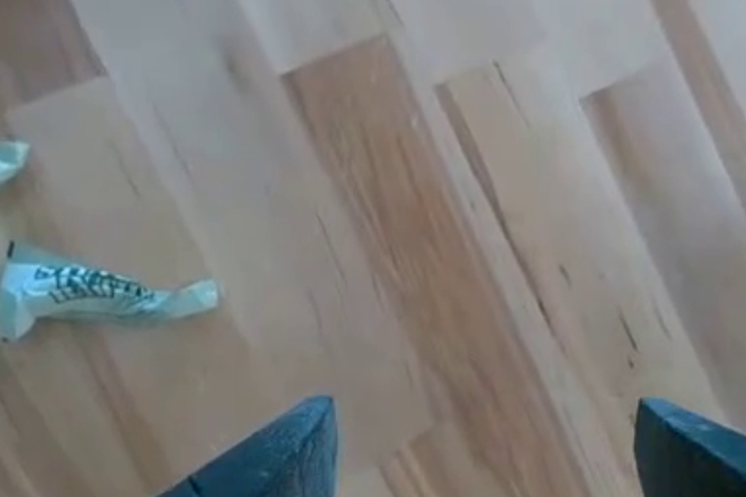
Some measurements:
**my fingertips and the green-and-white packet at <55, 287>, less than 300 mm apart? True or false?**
True

